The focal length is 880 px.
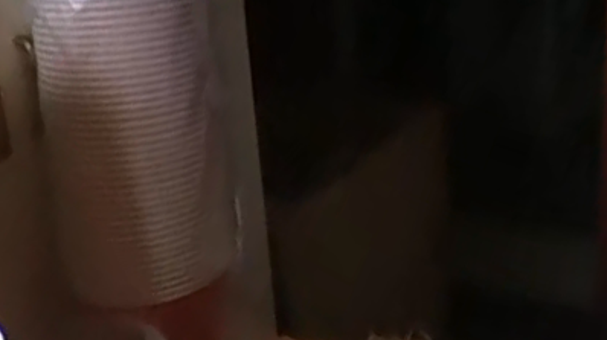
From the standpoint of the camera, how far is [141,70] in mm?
786

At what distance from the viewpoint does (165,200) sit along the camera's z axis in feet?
2.735

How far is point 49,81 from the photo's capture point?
2.649ft

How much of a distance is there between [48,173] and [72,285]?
121 millimetres

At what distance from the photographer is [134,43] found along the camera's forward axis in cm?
77.5

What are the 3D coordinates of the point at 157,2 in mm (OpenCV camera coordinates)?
(-126, -144, 759)

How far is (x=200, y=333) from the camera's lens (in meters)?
0.867

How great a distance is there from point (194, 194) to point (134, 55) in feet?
0.469

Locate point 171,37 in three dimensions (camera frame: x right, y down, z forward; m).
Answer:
(-0.116, -0.117, 0.779)

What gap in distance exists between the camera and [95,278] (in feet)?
2.859

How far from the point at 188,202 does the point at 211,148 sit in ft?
0.180

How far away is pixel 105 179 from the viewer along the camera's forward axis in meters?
0.830

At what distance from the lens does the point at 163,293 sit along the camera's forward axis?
869 millimetres

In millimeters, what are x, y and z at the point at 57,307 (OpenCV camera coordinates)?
(-248, 138, 889)

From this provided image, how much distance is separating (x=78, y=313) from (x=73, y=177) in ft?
0.483

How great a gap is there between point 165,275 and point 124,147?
134mm

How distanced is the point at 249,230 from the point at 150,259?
37.9 cm

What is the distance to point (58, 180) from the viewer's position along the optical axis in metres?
0.837
